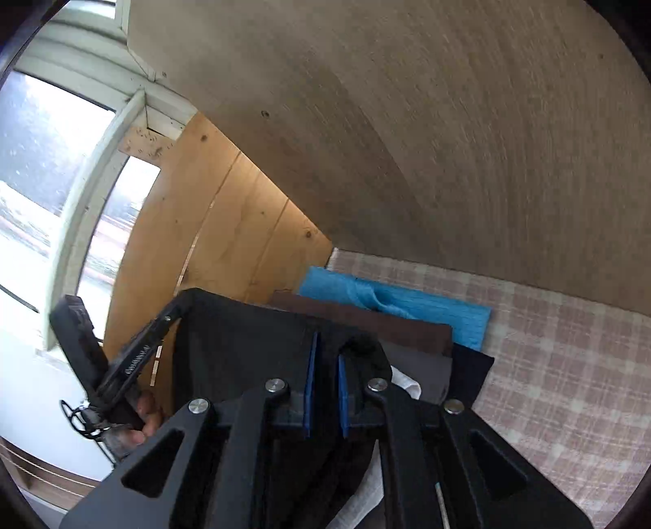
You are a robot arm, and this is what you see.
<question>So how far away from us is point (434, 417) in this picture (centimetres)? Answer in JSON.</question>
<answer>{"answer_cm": 6.4}</answer>
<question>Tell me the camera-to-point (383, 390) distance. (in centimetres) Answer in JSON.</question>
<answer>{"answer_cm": 7.3}</answer>
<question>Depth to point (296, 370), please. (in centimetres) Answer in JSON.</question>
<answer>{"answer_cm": 8.6}</answer>
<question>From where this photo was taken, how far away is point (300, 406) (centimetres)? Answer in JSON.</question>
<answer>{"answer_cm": 6.9}</answer>
